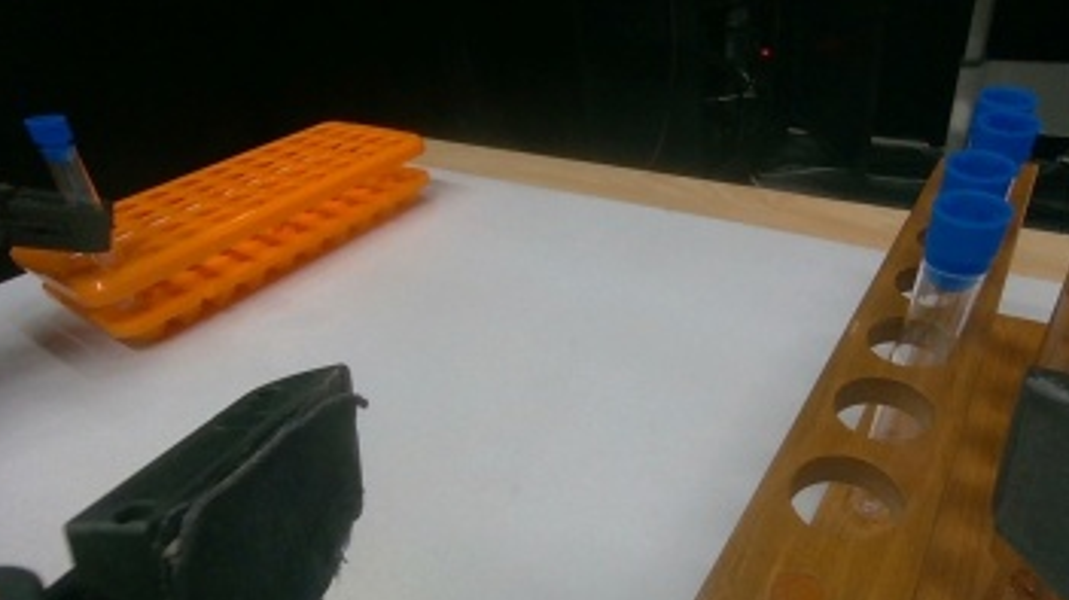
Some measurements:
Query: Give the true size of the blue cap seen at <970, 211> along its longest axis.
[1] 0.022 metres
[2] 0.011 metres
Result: [1]
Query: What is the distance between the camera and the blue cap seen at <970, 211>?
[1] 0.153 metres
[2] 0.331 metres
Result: [1]
